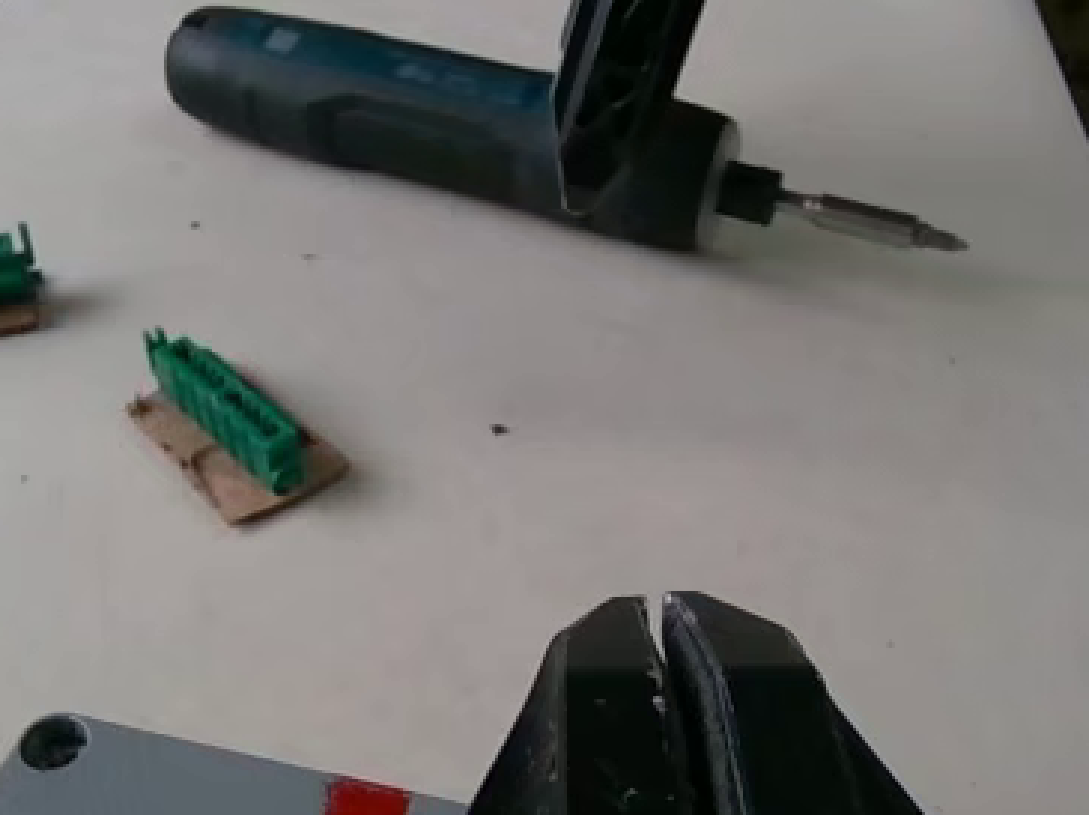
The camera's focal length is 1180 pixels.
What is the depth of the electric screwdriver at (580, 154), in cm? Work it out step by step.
Physical size ≈ 23.1 cm
Endpoints: (164, 62), (959, 238)
Size in pixels = √((959 − 164)² + (238 − 62)²) = 814 px
Depth = focal length × physical size / size in pixels = 1180 × 23.1 / 814 = 33.5 cm
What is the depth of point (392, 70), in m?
0.318
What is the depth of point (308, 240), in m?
0.315
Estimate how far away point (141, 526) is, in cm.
23.8
